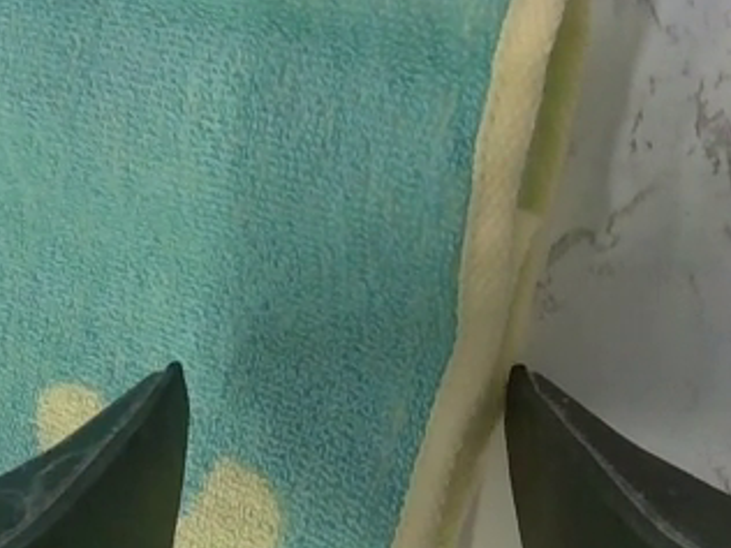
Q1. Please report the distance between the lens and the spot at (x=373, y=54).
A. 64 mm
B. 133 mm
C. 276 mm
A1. B

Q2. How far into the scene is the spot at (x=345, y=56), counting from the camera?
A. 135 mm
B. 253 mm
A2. A

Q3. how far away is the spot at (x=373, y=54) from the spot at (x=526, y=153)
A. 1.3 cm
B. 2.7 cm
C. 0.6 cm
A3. B

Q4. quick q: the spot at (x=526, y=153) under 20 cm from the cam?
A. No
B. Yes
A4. B

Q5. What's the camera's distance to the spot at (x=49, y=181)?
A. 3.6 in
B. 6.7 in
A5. B

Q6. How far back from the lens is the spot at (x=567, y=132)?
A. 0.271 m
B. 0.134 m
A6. B

